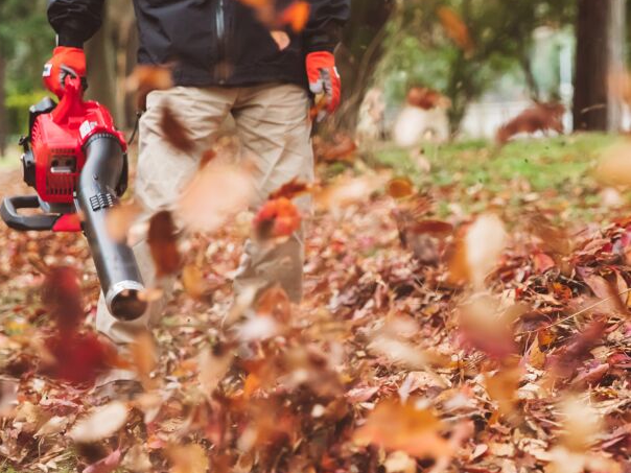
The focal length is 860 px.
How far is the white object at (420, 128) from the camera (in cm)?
473.4
